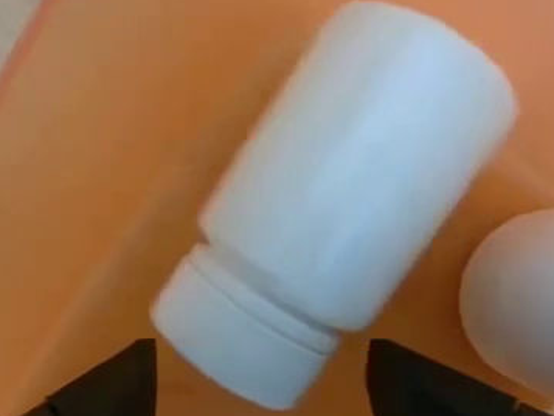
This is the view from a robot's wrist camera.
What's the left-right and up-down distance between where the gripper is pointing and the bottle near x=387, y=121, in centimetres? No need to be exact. right: 2; up: 5
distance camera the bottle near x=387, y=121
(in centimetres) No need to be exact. 9
